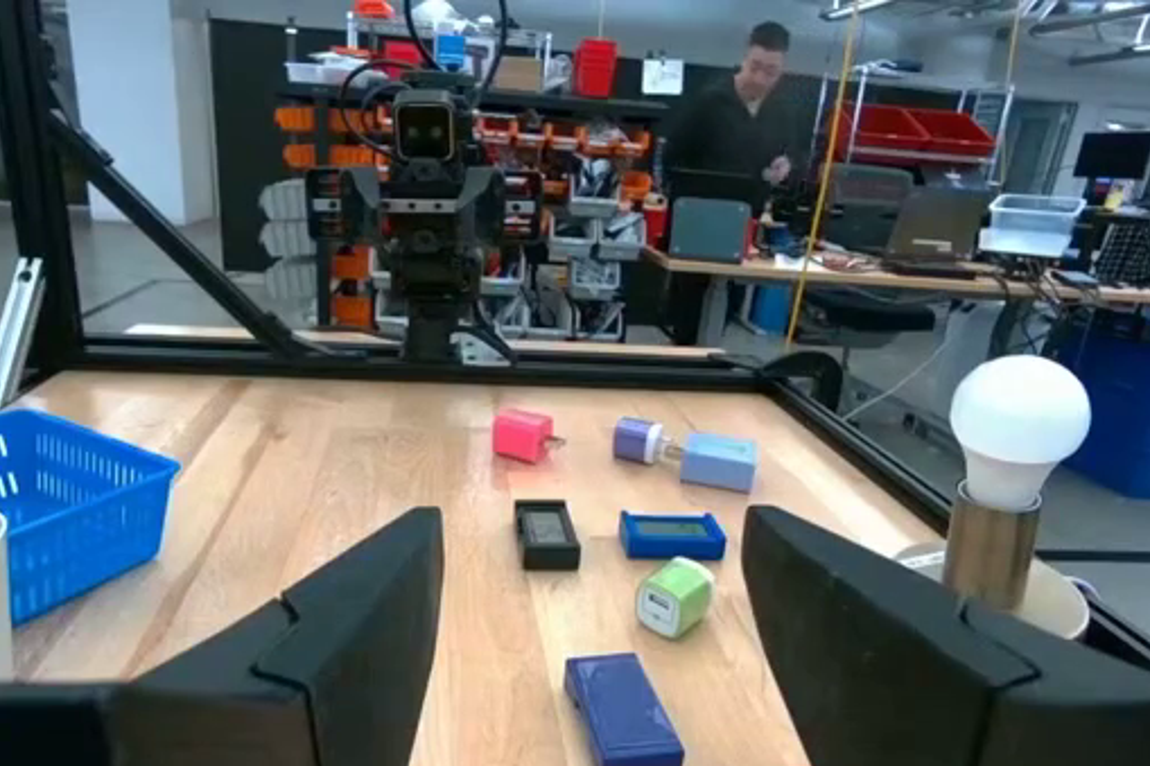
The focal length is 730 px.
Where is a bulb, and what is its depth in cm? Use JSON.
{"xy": [1022, 403], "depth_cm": 34.3}
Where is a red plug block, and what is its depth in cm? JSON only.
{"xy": [520, 428], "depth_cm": 57.2}
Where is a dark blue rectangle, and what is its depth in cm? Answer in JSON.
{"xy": [636, 744], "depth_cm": 28.6}
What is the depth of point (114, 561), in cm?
38.3
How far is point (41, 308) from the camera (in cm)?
67.4
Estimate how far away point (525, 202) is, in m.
0.615
